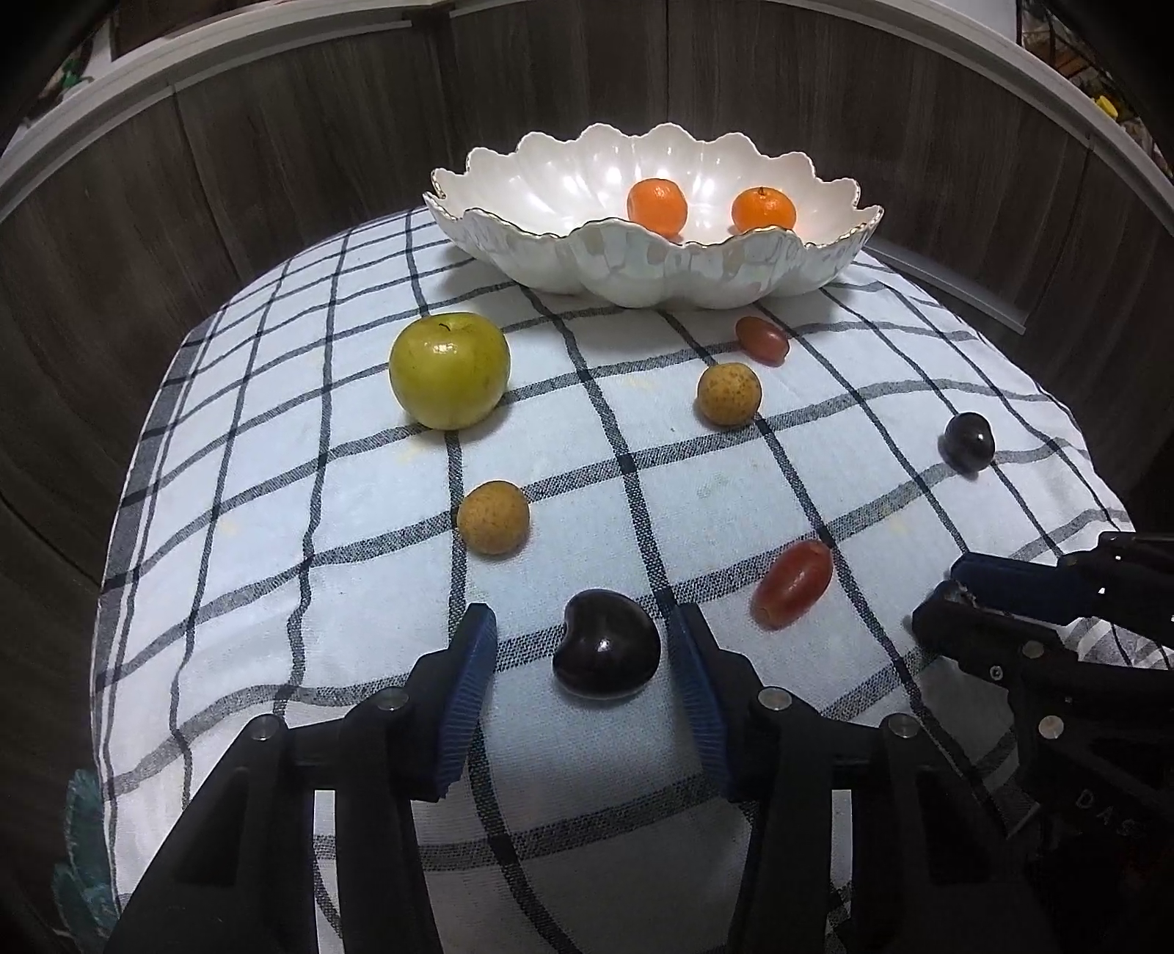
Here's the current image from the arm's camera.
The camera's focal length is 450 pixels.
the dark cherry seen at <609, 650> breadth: 1 inch.
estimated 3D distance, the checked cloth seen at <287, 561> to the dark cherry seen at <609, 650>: 5 inches.
